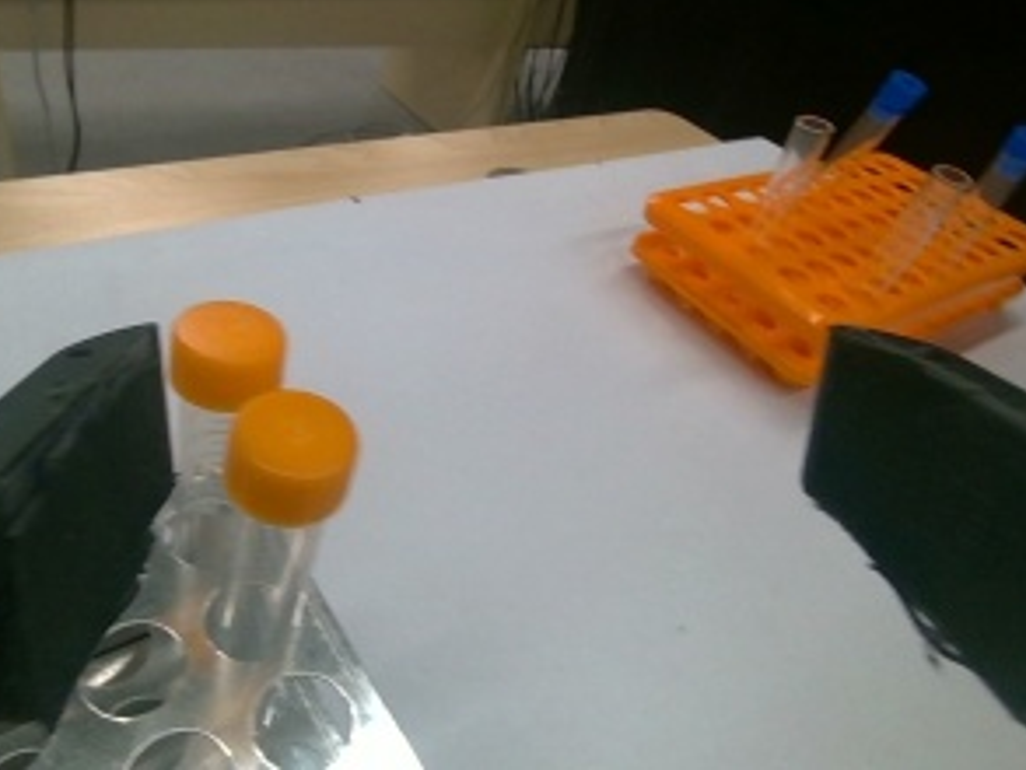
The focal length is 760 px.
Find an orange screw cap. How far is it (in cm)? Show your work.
Pixel: (292, 442)
Edges: (274, 524), (307, 392)
Apparent size = sqrt((307 - 274)^2 + (524 - 392)^2) = 136 px
Physical size ≈ 2.2 cm
Depth = focal length * physical size / apparent size = 760 * 2.2 / 136 = 12.3 cm
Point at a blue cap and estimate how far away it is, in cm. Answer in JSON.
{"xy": [901, 92], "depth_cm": 35.6}
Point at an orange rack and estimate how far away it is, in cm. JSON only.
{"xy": [838, 264], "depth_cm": 37.9}
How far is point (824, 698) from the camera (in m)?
0.245
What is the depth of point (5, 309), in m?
0.318
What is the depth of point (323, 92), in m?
2.201
